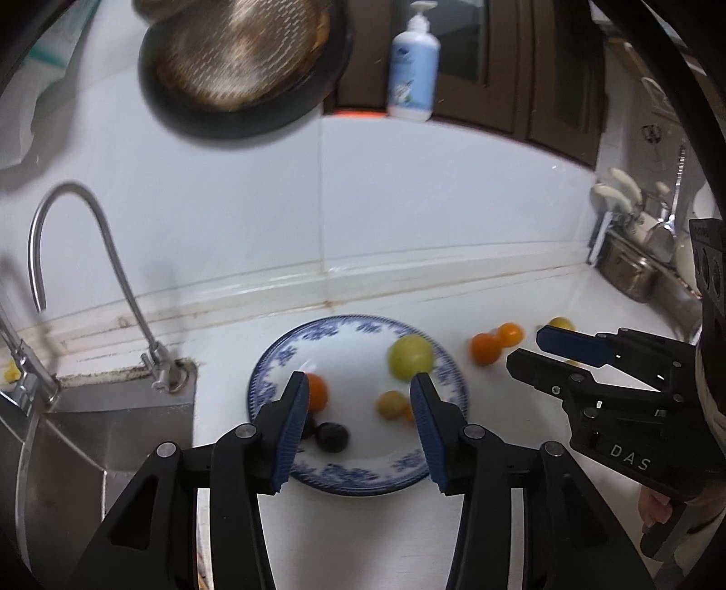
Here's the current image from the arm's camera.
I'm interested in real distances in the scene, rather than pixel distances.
The spot at [527, 289] and the spot at [380, 437] sit about 38.5 cm from each other.
Between the spot at [387, 118] and the spot at [246, 299], the nearer to the camera turns out to be the spot at [387, 118].
The z-distance from the camera to the spot at [264, 430] is 8.0 cm.
The distance separating the spot at [246, 299] and the spot at [264, 430] is roughly 28.4 cm.
The picture puts the spot at [520, 329] at a depth of 30.9 cm.
The segment joining the spot at [520, 329] and the spot at [387, 118] has a length of 30.2 cm.
